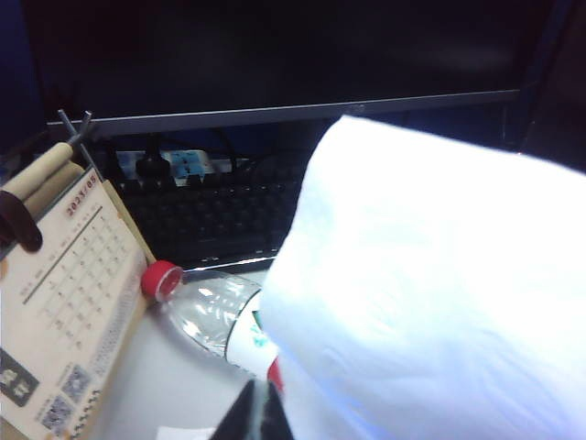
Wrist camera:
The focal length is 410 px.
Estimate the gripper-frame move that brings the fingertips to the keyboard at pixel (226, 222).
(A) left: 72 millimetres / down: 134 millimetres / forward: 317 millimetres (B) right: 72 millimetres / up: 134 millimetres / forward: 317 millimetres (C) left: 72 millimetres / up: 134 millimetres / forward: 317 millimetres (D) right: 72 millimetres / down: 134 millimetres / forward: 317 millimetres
(A)
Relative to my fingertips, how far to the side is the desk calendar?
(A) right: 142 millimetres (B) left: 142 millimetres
(B)
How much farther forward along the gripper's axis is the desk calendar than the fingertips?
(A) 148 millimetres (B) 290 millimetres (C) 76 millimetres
(A)
